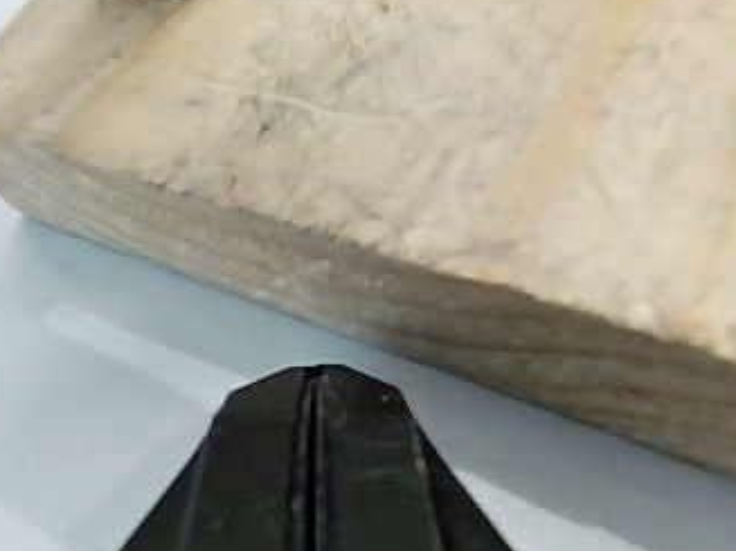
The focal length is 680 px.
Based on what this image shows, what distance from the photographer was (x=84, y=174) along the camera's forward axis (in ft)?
0.36

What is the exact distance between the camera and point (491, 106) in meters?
0.09

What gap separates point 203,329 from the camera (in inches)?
4.39

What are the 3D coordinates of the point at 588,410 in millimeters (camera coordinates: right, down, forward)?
(28, 17, 88)

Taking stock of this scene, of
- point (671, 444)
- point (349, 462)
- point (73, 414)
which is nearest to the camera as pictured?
point (349, 462)

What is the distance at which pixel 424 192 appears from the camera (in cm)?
8.4

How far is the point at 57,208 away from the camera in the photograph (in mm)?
128

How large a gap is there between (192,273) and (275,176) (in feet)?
0.12

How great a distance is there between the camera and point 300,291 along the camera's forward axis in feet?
0.34

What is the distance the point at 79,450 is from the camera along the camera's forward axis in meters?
0.10

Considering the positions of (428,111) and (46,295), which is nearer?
(428,111)

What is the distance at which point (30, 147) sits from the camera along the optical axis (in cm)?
11.5

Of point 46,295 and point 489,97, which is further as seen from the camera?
point 46,295

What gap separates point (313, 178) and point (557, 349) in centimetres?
3.7

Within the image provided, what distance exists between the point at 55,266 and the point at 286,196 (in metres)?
0.06

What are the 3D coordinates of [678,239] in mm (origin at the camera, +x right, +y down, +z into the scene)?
(32, -3, 75)

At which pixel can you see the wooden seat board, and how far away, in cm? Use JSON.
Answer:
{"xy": [518, 43], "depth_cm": 9.4}

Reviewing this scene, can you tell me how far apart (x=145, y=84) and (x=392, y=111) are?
46mm
